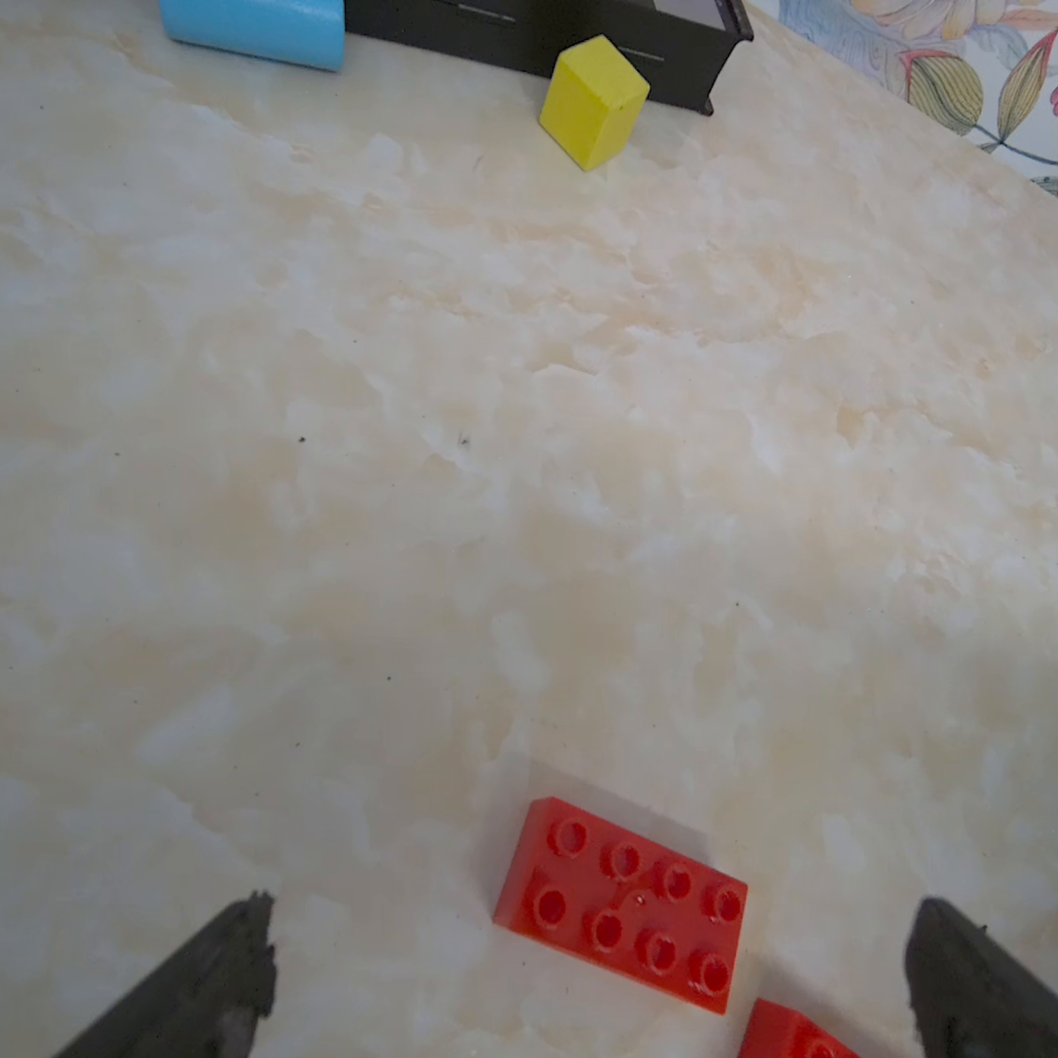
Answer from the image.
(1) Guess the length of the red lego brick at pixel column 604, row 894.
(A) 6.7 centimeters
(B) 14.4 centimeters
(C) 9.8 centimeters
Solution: A
